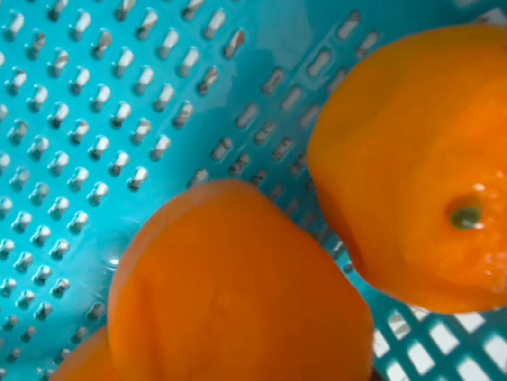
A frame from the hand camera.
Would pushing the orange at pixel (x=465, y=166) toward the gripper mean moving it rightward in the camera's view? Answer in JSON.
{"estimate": "no"}
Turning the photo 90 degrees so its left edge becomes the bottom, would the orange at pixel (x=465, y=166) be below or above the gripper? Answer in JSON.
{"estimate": "above"}
